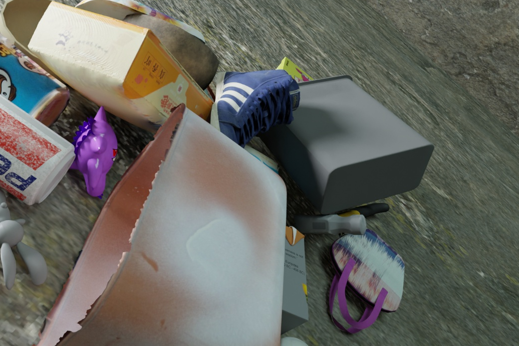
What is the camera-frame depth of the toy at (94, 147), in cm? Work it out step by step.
Edge pixels: (101, 107), (99, 198)
Real size parallel to the image plane: about 10.7 cm
Size in the image = sqrt((101 - 99)^2 + (198 - 107)^2) = 91 px
Focal length: about 460 px
Depth = focal length * real size / size in the image = 460 * 10.7 / 91 = 54.1 cm
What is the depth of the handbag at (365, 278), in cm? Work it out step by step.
Edge pixels: (366, 229), (366, 328)
Real size parallel to the image plane: about 15.3 cm
Size in the image = 328 - 229 = 99 px
Depth = focal length * real size / size in the image = 460 * 15.3 / 99 = 71.1 cm
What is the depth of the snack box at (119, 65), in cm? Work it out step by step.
Edge pixels: (41, 16), (207, 118)
Real size parallel to the image plane: about 24.1 cm
Size in the image = sqrt((207 - 41)^2 + (118 - 16)^2) = 195 px
Depth = focal length * real size / size in the image = 460 * 24.1 / 195 = 56.9 cm
